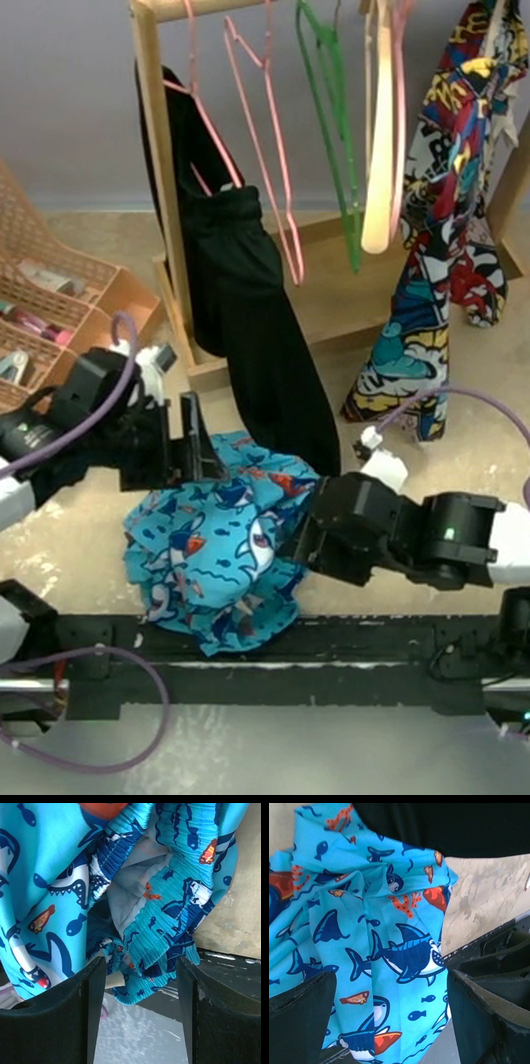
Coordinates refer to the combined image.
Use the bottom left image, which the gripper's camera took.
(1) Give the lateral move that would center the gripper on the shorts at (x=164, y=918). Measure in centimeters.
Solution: 1.8 cm right.
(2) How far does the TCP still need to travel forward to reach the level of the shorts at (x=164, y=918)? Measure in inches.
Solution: 1.7 in.
